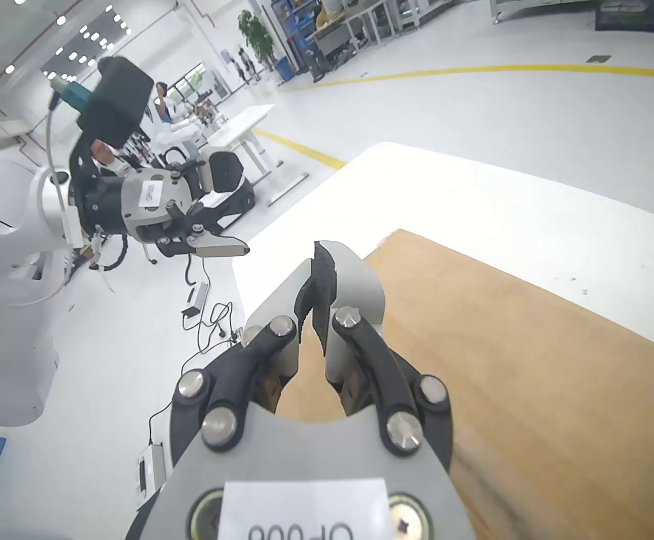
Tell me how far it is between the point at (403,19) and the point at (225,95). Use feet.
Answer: 12.8
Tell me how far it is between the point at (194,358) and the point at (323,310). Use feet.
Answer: 5.3
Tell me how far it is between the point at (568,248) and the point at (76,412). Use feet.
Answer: 9.0
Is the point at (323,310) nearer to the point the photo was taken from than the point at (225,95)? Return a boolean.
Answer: True
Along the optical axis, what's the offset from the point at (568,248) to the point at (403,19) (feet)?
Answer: 10.1
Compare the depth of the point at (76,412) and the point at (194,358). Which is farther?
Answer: point at (76,412)
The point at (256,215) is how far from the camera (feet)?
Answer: 7.1
